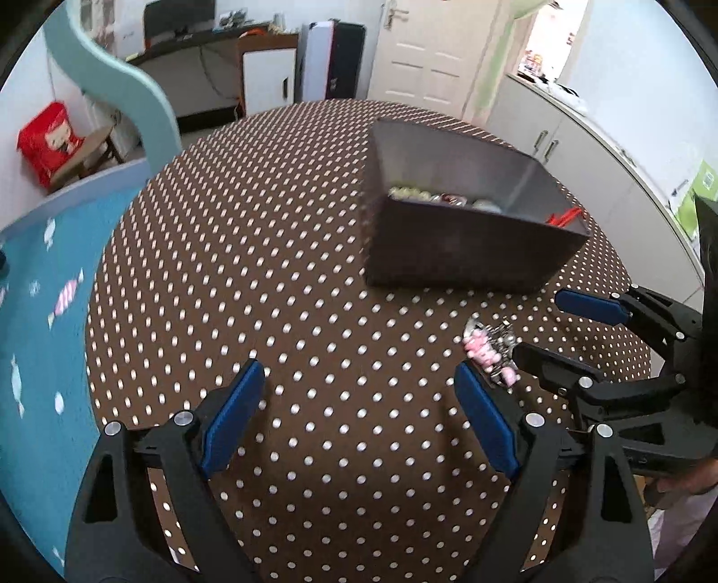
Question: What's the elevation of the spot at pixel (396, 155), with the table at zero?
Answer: Its height is 4.0 cm.

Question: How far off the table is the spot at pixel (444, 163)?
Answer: It's 3.9 cm up.

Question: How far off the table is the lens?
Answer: The camera is at 14.0 cm.

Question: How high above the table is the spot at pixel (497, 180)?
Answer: It's 3.6 cm up.

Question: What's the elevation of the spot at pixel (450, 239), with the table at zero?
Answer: Its height is 4.7 cm.

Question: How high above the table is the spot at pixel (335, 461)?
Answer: Its height is 0.0 cm.

